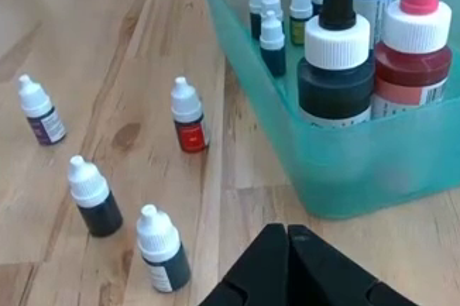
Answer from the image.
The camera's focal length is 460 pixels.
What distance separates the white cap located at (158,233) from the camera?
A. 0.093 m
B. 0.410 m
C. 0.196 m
C.
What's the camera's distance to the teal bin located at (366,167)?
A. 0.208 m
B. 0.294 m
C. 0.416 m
A.
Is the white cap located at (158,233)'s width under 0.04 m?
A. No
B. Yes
B.
